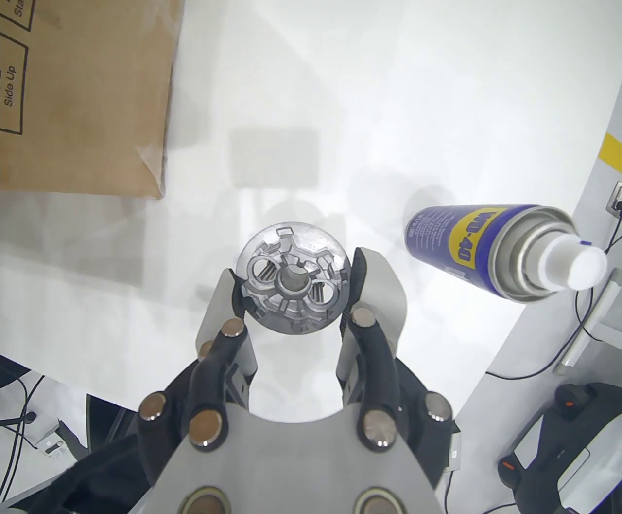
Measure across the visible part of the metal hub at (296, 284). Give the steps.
Real span ~ 5.6 cm
Endpoints: (280, 223), (309, 333)
Apparent span = sqrt((309 - 280)**2 + (333 - 223)**2) = 114 px
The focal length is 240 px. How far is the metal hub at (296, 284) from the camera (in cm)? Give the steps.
Depth = focal length * real span / apparent span = 240 * 5.6 / 114 = 11.8 cm
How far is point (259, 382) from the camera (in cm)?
23.7
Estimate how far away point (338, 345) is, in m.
0.22
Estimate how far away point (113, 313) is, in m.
0.23
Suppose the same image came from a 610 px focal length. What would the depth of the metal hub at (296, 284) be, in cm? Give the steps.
Depth = focal length * real span / apparent span = 610 * 5.6 / 114 = 30.0 cm
